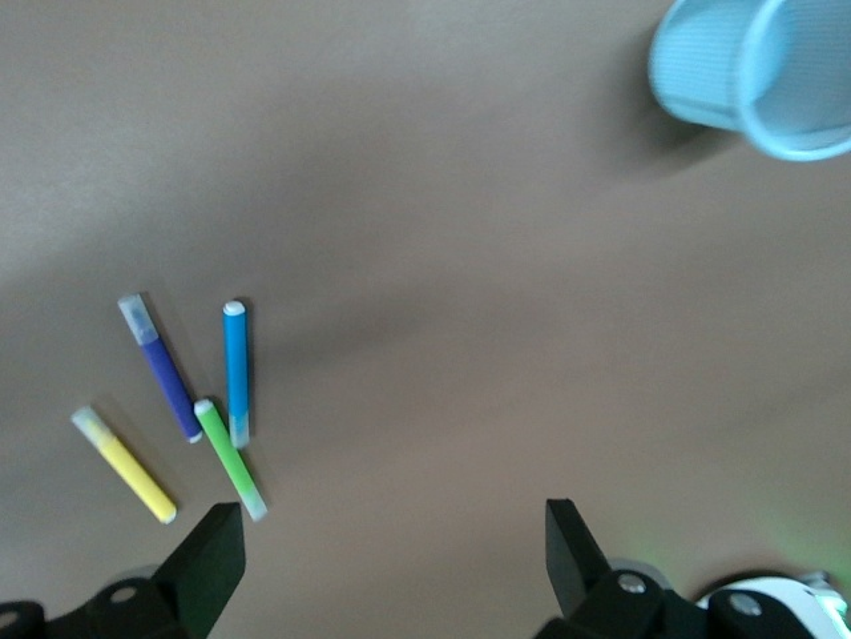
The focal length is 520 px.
If the robot finishes with the blue cup and moves on to the green marker at <208, 416>, is its sideways motion in the image to the left or right?
left
If the robot was trying to centre the blue marker at <234, 322>, did its aim overshoot to the left?
no
If the blue marker at <234, 322> and the blue cup were both pushed leftward across the camera's view, which of the blue cup or the blue marker at <234, 322> would be in the lead?
the blue marker
If the picture loses rows of pixels from its top, does the blue cup outlast the blue marker at <234, 322>?
no
